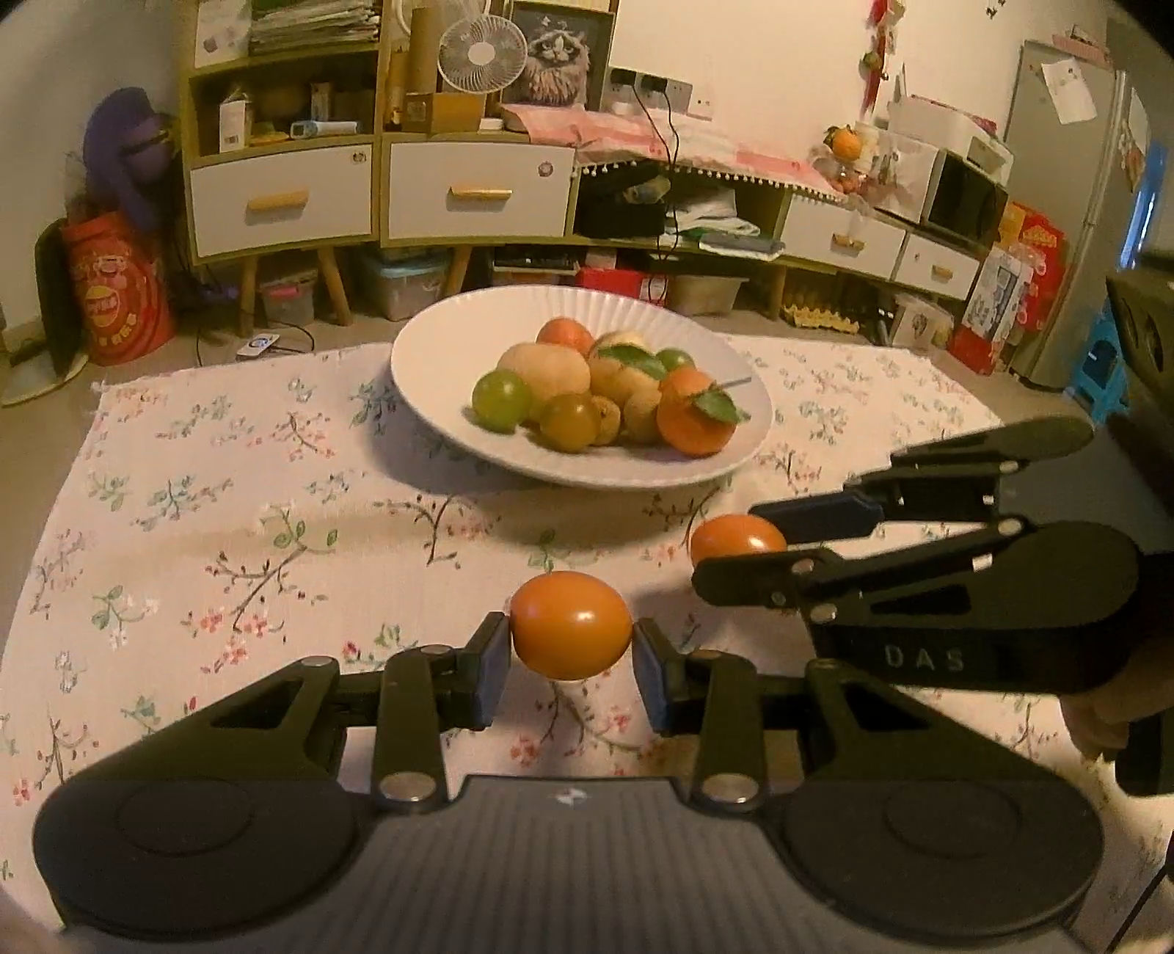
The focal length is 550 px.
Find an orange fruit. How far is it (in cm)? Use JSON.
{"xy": [571, 624], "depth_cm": 14.4}
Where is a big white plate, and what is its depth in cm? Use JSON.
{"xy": [439, 352], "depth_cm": 29.9}
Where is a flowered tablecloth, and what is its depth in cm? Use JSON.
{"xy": [219, 529], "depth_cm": 20.6}
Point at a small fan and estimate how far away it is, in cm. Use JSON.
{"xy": [478, 54], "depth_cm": 82.1}
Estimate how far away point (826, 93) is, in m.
1.139
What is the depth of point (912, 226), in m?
1.248
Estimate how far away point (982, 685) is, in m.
0.089
